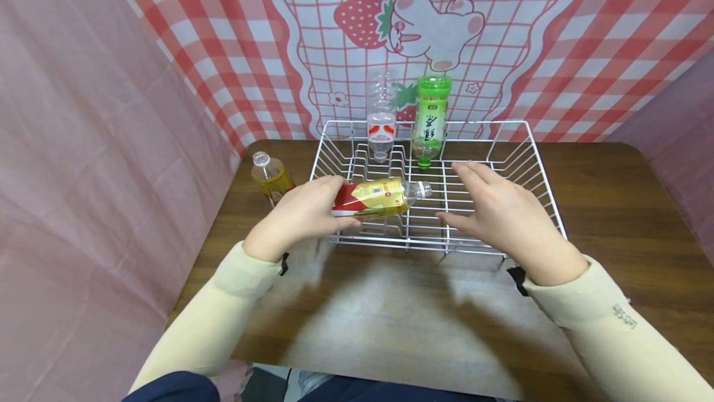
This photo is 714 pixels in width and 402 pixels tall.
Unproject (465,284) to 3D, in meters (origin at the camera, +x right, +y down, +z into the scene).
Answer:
(0.217, 0.175, 0.510)

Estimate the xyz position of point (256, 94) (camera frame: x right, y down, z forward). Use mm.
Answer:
(-225, -279, 647)

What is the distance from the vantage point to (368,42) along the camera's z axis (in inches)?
19.70

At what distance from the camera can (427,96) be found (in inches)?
21.03

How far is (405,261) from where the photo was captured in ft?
1.79

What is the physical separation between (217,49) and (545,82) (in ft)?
2.17

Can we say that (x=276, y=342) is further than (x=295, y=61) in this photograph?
No

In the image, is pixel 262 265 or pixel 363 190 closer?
pixel 262 265

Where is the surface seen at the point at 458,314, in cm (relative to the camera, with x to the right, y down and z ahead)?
(19.4, 22.9, 48.9)

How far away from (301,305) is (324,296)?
46 millimetres

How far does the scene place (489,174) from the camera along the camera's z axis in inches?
13.48

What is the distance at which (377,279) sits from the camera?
533 mm

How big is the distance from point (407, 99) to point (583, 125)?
1.376ft

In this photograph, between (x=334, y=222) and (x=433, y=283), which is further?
(x=433, y=283)

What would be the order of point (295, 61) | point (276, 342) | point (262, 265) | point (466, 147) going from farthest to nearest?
point (466, 147) > point (295, 61) > point (276, 342) > point (262, 265)

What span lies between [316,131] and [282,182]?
0.819 feet

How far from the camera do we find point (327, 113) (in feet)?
2.23

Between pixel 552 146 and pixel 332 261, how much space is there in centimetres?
62.2

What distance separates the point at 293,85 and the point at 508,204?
0.52 meters

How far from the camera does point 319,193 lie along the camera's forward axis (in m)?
0.37

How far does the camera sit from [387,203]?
0.41 metres

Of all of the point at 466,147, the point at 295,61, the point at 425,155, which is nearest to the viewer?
the point at 295,61

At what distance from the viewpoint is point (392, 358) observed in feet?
1.50
